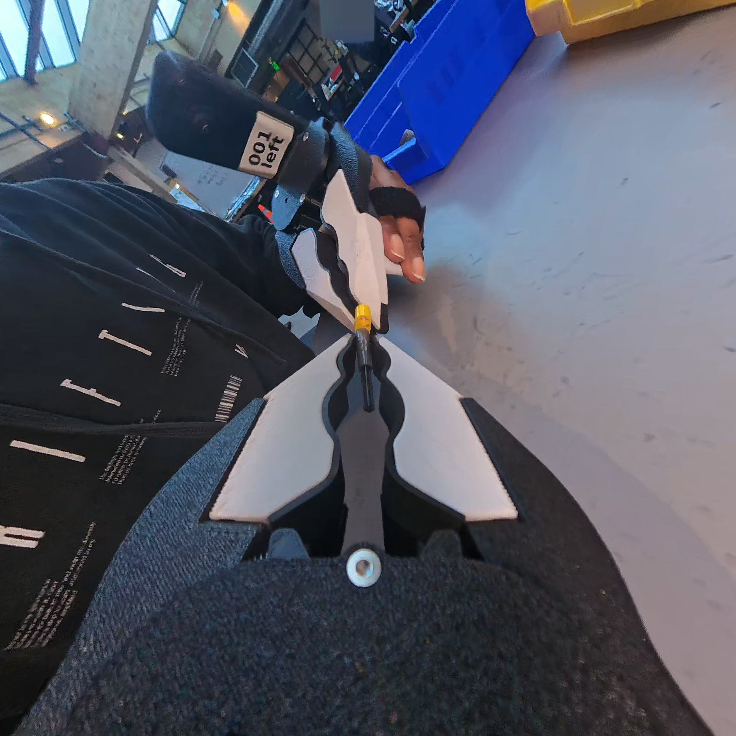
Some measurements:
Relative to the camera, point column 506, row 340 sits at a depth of 18.5 cm.
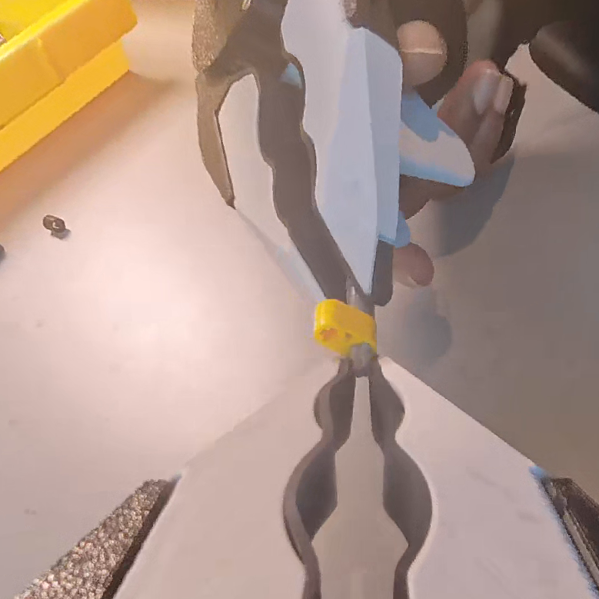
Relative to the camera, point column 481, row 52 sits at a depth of 28.2 cm.
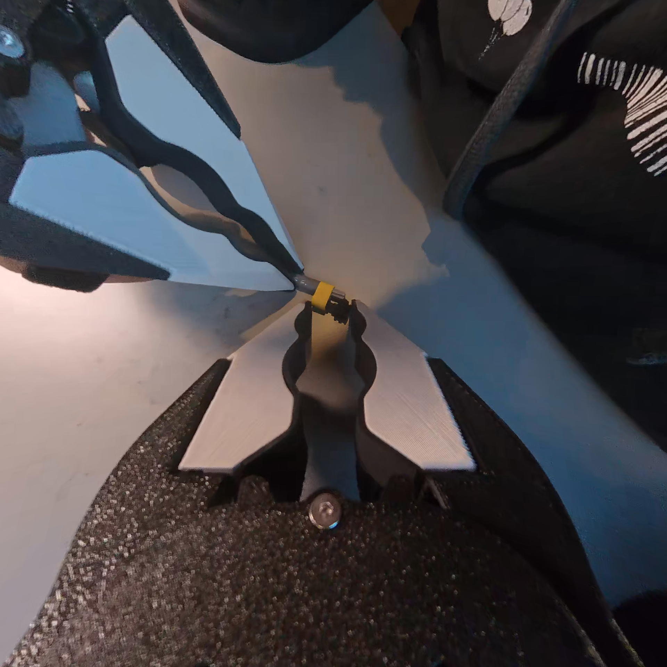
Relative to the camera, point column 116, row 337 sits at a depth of 15.2 cm.
